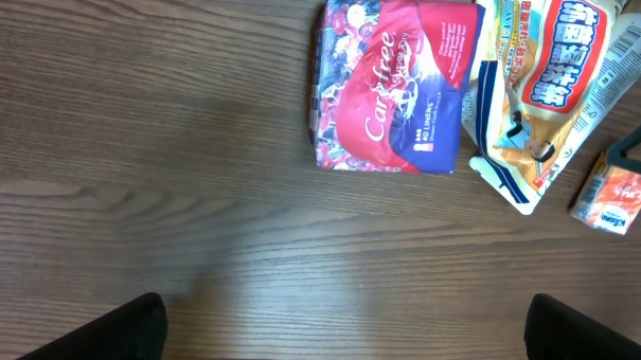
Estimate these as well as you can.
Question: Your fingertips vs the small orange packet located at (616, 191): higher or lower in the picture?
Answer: lower

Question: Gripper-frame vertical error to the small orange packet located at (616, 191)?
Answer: down: 7.9 cm

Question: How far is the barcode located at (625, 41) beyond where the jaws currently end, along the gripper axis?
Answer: around 23.8 cm

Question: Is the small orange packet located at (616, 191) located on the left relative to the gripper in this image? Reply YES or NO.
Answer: NO

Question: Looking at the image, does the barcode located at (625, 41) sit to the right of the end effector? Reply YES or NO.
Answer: YES

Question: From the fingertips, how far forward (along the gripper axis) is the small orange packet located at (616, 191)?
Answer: around 24.0 cm

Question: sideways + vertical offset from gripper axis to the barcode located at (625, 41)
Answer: right: 23.7 cm, up: 6.0 cm

